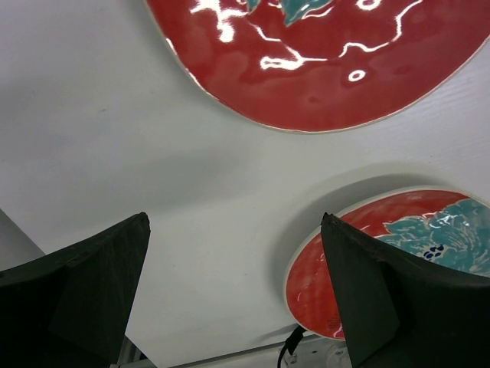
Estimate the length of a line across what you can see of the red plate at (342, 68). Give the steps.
Real size ~ 17.1 cm
Edges: (184, 65), (459, 65)
Size in pixels = 459 - 184 = 275 px
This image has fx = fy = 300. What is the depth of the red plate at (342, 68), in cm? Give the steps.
Depth = focal length * real size / size in pixels = 300 * 17.1 / 275 = 18.7 cm
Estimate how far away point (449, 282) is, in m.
0.06
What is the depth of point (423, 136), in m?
0.24
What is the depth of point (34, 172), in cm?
23.6
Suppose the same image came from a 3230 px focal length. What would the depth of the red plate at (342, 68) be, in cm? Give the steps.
Depth = focal length * real size / size in pixels = 3230 * 17.1 / 275 = 200.8 cm
